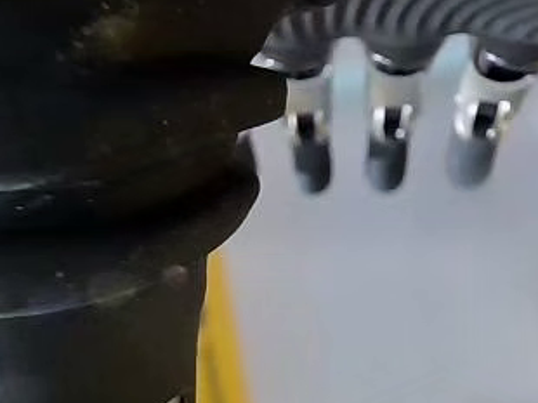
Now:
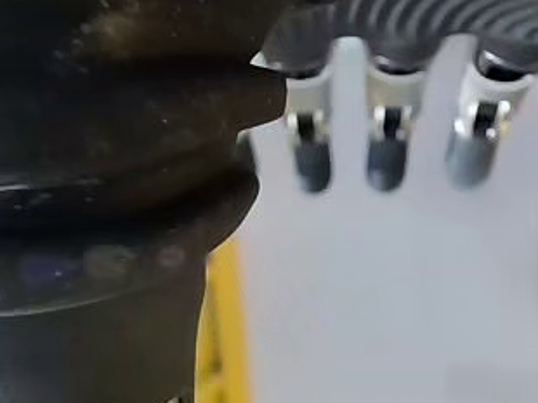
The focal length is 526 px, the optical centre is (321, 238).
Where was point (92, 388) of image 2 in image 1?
on the gripper
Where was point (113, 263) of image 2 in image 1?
on the gripper
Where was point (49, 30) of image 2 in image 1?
on the gripper
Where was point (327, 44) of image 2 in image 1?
on the gripper
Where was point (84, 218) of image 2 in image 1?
on the gripper
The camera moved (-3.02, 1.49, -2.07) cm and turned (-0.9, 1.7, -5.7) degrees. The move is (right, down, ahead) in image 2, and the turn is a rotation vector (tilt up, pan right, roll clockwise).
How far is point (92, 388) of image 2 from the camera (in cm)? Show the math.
Same point in image 1: it moves with the camera, so can't triangulate
Estimated depth: about 7.2 cm
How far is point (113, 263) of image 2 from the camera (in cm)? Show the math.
Same point in image 1: it moves with the camera, so can't triangulate
Estimated depth: about 5.9 cm
